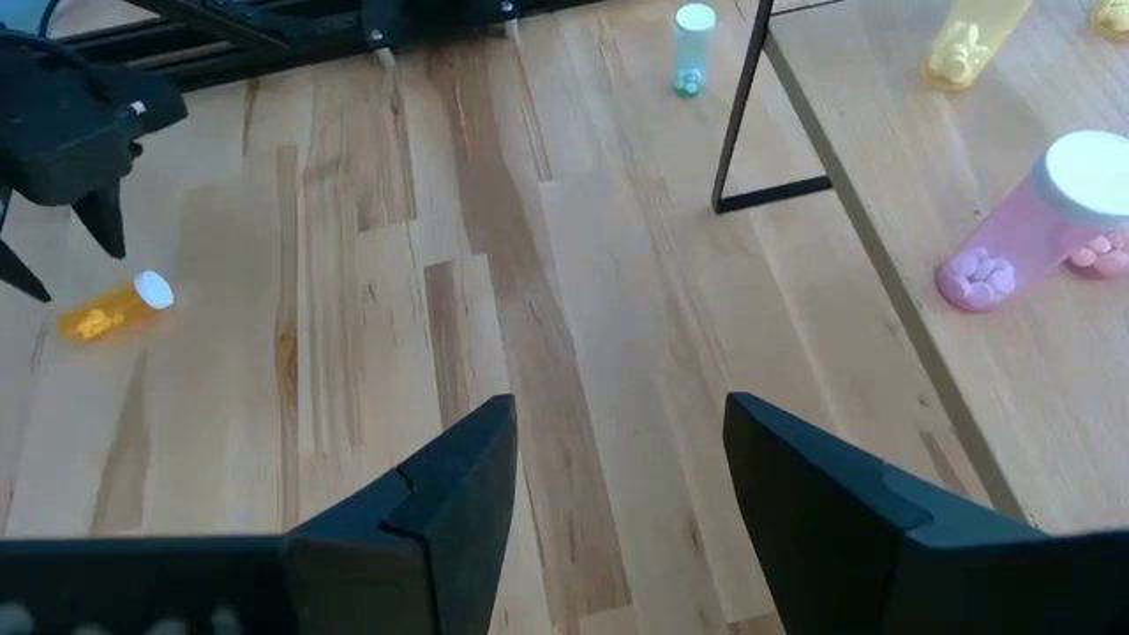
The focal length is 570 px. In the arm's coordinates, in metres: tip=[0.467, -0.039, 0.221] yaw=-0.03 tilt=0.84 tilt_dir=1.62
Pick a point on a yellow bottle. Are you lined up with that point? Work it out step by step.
Yellow bottle: at (124, 307)
Spot straight below the gripper: (634, 541)
Gap right in the image ~ -0.329 m
Gap up in the image ~ 0.143 m
Image right, in the arm's axes = (cos(yaw), sin(yaw)) = (cos(-0.03), sin(-0.03)) = (1.000, -0.030)
Image up, in the arm's axes = (-sin(yaw), cos(yaw)) = (0.030, 1.000)
Move = gap right * image right + gap up * image up = -0.329 * (1.000, -0.030) + 0.143 * (0.030, 1.000) = (-0.325, 0.153) m
New position = tip + move = (0.467, -0.039) + (-0.325, 0.153) = (0.142, 0.114) m
Length of the move = sqrt((-0.325)**2 + 0.153**2) = 0.359 m
Lined up (within 0.02 m)? 0.359 >= 0.02, so no
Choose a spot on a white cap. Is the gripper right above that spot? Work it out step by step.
White cap: at (150, 284)
Spot straight below the gripper: (634, 541)
Gap right in the image ~ -0.312 m
Gap up in the image ~ 0.157 m
Image right, in the arm's axes = (cos(yaw), sin(yaw)) = (cos(-0.03), sin(-0.03)) = (1.000, -0.030)
Image up, in the arm's axes = (-sin(yaw), cos(yaw)) = (0.030, 1.000)
Move = gap right * image right + gap up * image up = -0.312 * (1.000, -0.030) + 0.157 * (0.030, 1.000) = (-0.307, 0.166) m
New position = tip + move = (0.467, -0.039) + (-0.307, 0.166) = (0.160, 0.127) m
Length of the move = sqrt((-0.307)**2 + 0.166**2) = 0.349 m
Lined up (within 0.02 m)? 0.349 >= 0.02, so no
